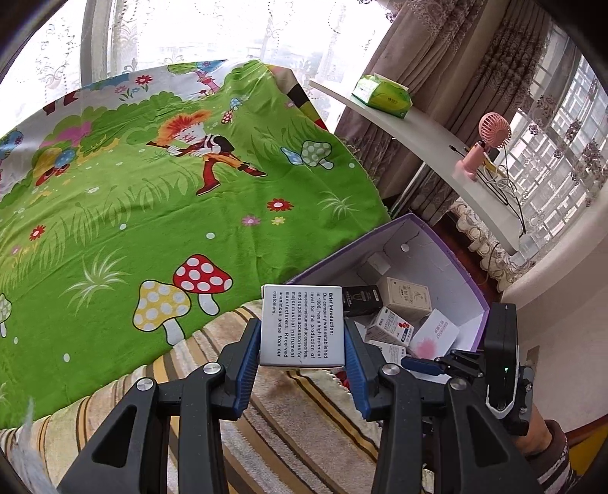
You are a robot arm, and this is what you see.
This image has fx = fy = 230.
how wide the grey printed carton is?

3.9 cm

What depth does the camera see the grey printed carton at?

10.6 cm

